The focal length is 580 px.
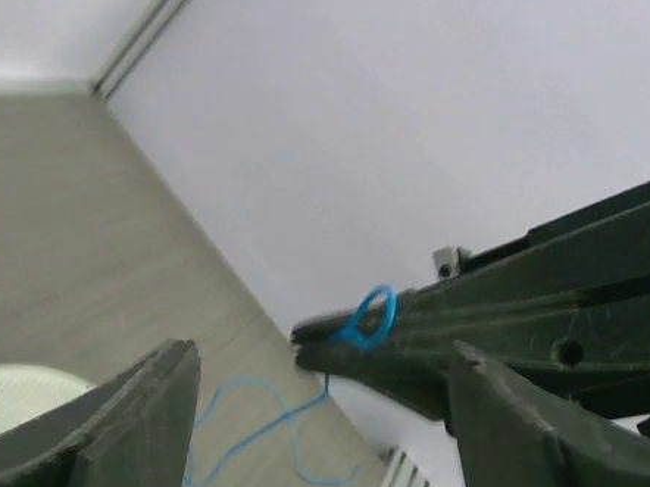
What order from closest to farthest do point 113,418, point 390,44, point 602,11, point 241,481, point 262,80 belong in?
point 113,418 < point 241,481 < point 602,11 < point 390,44 < point 262,80

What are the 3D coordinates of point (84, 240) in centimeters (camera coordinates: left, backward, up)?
(27.7, -67.1, 0.3)

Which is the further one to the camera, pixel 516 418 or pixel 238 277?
pixel 238 277

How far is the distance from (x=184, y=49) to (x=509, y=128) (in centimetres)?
47.4

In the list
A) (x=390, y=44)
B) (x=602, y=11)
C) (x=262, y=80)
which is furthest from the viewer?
(x=262, y=80)

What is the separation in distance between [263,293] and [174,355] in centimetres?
74.7

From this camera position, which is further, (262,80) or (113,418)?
(262,80)

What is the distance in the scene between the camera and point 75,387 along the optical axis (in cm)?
46.8

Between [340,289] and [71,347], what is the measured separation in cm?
40.1

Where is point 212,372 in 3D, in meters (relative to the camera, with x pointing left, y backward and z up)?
(0.136, -0.692, -0.157)

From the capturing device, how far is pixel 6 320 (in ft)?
1.756

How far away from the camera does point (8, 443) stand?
0.265 ft

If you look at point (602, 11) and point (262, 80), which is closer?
point (602, 11)

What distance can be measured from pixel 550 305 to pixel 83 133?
75.0 cm

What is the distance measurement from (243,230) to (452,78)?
374 millimetres

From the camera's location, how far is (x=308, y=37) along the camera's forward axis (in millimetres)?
793

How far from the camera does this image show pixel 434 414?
211 mm

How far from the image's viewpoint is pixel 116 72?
35.04 inches

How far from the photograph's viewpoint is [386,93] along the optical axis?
0.773 meters

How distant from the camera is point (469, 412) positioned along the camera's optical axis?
0.399ft

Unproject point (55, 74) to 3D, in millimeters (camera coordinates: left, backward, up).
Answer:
(377, -826, 235)

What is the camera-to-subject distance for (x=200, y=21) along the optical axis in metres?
0.840

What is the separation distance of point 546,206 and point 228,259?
1.477ft
